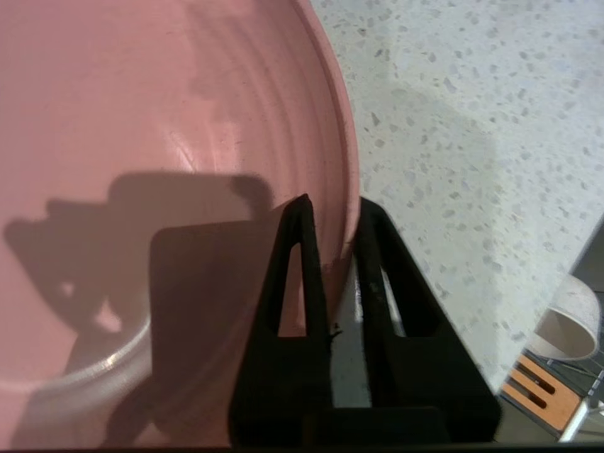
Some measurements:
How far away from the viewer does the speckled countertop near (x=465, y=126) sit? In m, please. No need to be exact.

The speckled countertop near (x=465, y=126) has a depth from the camera of 0.14 meters.

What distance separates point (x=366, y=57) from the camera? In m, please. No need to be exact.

Point (x=366, y=57) appears at a camera distance of 0.14 meters.

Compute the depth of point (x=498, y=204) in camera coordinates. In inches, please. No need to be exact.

Along the camera's viewing axis, point (x=498, y=204) is 5 inches out.

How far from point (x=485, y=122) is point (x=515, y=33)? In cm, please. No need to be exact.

Taking depth into account, point (x=515, y=33) and point (x=485, y=122) are 4 centimeters apart.

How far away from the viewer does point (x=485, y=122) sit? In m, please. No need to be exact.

The camera is separated from point (x=485, y=122) by 0.14 meters.

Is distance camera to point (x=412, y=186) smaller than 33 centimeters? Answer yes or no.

Yes

